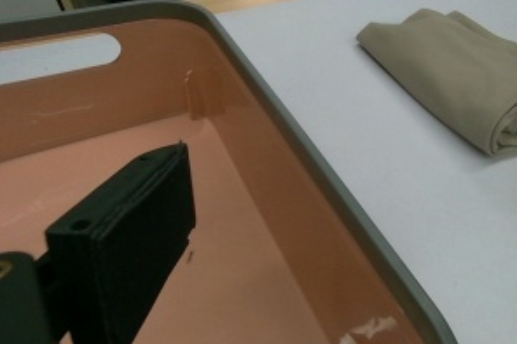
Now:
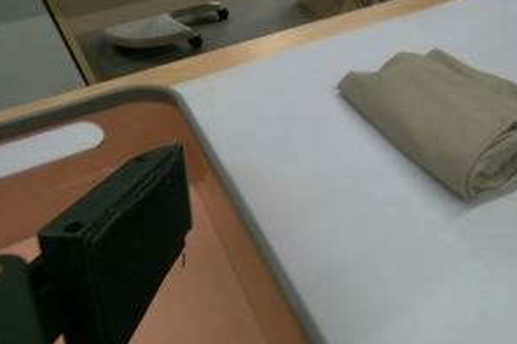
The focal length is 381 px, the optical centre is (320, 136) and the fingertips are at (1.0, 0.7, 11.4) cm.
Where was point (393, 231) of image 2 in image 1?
[415, 178]
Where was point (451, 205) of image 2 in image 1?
[472, 159]
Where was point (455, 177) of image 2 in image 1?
[479, 131]
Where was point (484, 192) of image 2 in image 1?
[506, 149]
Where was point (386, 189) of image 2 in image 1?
[407, 139]
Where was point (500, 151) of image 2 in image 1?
out of view
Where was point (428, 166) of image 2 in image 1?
[450, 120]
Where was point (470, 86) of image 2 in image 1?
[492, 48]
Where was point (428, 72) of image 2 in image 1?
[452, 29]
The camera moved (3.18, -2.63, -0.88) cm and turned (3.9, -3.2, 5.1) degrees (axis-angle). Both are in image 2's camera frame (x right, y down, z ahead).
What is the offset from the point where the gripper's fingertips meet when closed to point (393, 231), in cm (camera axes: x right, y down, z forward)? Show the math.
Match in image 1: (415, 178)
Lens distortion: small
Without the rotation = (415, 178) rotated by (-3.9, 3.2, -5.1) degrees = (444, 196)
Shift in x = 444 - 393 = 51 px
Pixels from centre = 444 - 320 = 124 px
Depth = (focal length * move right - pixels from centre * move ahead) / shift = (381 * 3.18 - 124 * (-0.88)) / 51 = (1211.58 - (-109.12)) / 51 = 1320.7 / 51 = 25.9 cm
Right of the camera = (x - centre x) * depth / focal length = (393 - 320) * 25.9 / 381 = 5.0 cm
Down from the camera = (y - centre y) * depth / focal length = (231 - 136) * 25.9 / 381 = 6.5 cm
From the fingertips = (right, down, depth) - fingertips = (5.0, 6.5, 25.9) - (1.0, 0.7, 11.4) = (4.0, 5.8, 14.5) cm
If I closed now, would that point be between the fingertips? no
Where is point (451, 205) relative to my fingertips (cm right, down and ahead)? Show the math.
Match in image 1: (472, 159)
Lens distortion: small
Without the rotation = (472, 159) rotated by (-3.9, 3.2, -5.1) degrees = (501, 171)
Shift in x = 501 - 451 = 50 px
Pixels from centre = 501 - 320 = 181 px
Depth = (focal length * move right - pixels from centre * move ahead) / shift = (381 * 3.18 - 181 * (-0.88)) / 50 = (1211.58 - (-159.28)) / 50 = 1370.86 / 50 = 27.4 cm
Right of the camera = (x - centre x) * depth / focal length = (451 - 320) * 27.4 / 381 = 9.4 cm
Down from the camera = (y - centre y) * depth / focal length = (205 - 136) * 27.4 / 381 = 5.0 cm
From the fingertips = (right, down, depth) - fingertips = (9.4, 5.0, 27.4) - (1.0, 0.7, 11.4) = (8.4, 4.3, 16.0) cm
If I closed now, would that point be between the fingertips? no
